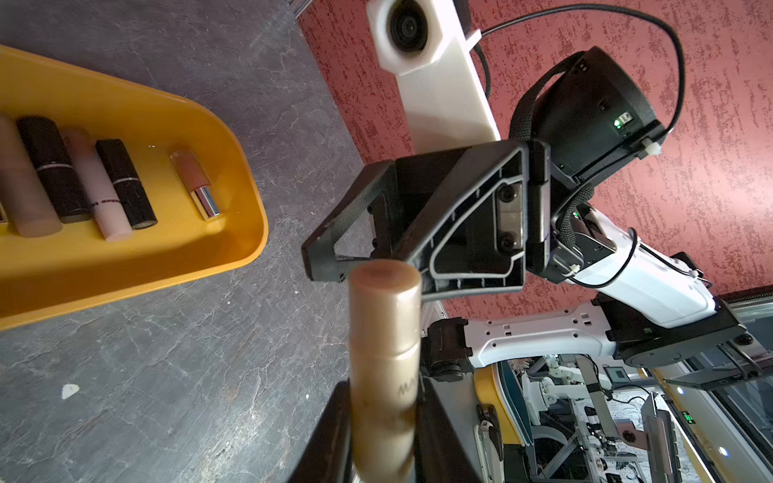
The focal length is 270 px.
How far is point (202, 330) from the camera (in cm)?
27.4
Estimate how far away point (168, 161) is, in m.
0.29
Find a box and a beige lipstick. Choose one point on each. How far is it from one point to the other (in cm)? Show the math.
Box: at (125, 104), depth ≈ 23.7 cm
Beige lipstick: at (385, 326), depth ≈ 6.6 cm
Offset across the image ≈ 26.1 cm
Depth offset = 23.7 − 6.6 = 17.1 cm
Distance = √(offset across the image² + depth offset²) = √(26.1² + 17.1²) = 31.2 cm
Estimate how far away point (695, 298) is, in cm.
29.2
